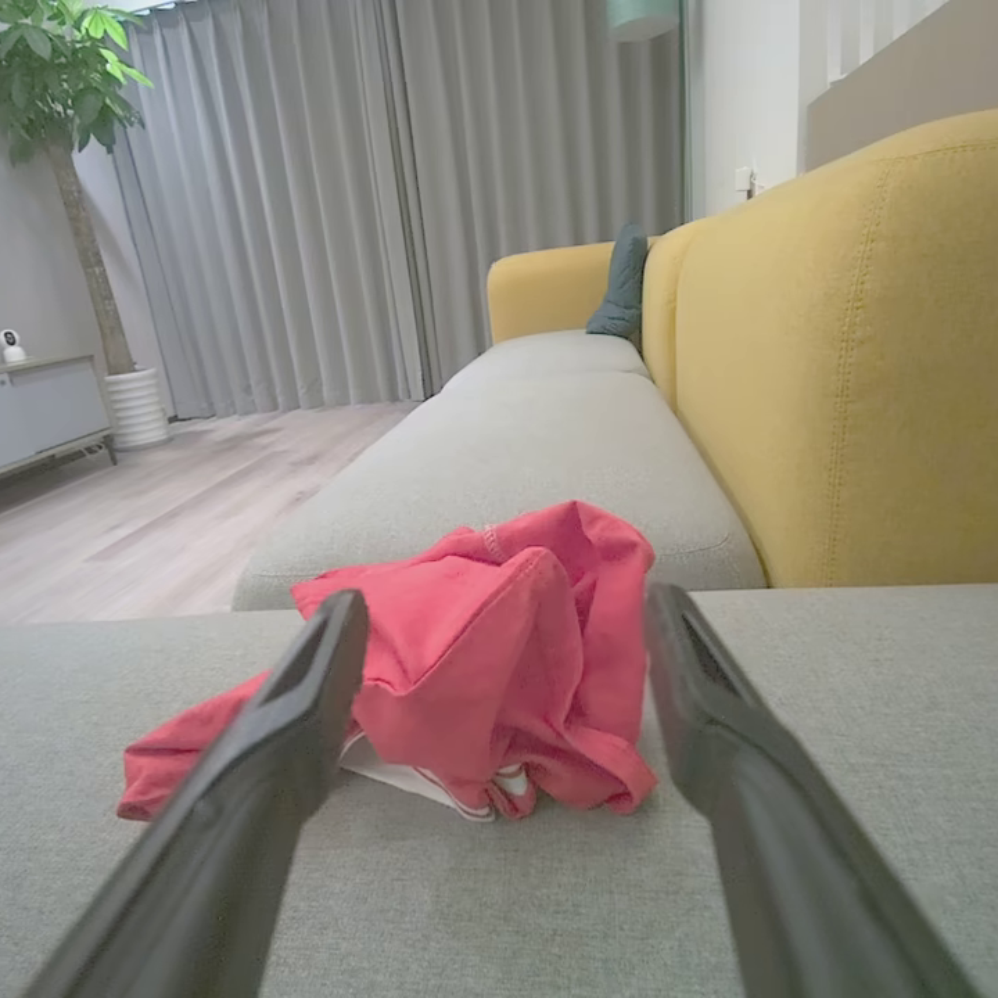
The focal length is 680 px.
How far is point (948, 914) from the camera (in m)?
0.22
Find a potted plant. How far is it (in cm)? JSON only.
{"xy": [42, 71], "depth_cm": 263.1}
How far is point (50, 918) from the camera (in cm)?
26.3
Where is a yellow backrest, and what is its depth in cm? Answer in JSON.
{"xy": [947, 341], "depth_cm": 48.9}
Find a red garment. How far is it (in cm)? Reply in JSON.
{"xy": [498, 704], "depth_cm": 24.6}
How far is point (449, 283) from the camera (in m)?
3.62
